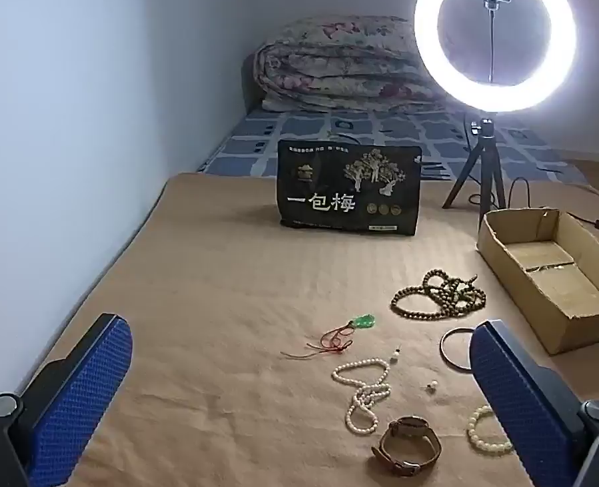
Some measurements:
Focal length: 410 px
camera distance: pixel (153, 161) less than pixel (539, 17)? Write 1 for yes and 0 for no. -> 0
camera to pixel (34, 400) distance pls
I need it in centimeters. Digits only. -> 7
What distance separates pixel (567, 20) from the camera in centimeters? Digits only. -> 46
